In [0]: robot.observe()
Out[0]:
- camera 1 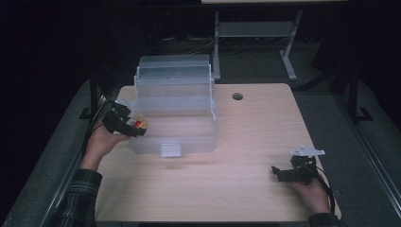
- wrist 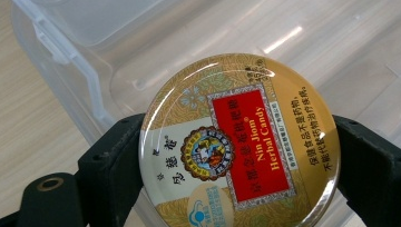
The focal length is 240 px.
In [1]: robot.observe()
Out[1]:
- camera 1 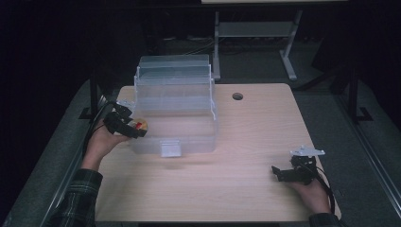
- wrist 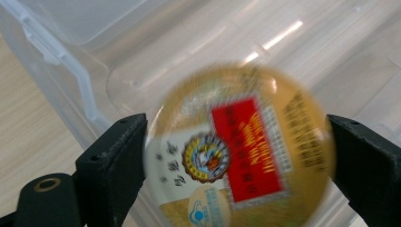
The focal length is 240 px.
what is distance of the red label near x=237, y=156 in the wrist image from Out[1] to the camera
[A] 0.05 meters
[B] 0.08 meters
B

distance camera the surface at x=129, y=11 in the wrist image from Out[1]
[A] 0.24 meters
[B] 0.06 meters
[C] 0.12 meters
A

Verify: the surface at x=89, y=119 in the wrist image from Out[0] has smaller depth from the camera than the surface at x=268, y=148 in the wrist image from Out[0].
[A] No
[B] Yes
A

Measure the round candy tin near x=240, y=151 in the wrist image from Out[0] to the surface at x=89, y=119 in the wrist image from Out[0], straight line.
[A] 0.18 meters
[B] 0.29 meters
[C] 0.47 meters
A

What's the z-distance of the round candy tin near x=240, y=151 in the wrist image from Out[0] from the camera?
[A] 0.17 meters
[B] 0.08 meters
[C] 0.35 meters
B

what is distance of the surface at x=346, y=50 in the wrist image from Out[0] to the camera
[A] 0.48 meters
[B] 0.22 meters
B

